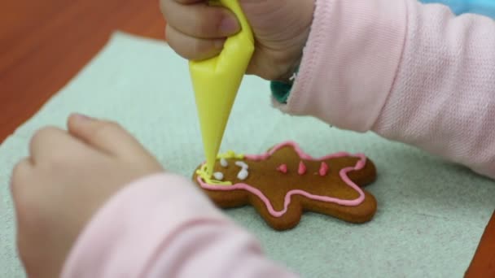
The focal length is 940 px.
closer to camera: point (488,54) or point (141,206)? point (141,206)
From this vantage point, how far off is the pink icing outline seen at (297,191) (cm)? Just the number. 51.5
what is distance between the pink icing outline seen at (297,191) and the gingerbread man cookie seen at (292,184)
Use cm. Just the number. 0.8
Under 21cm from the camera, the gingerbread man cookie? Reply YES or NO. NO
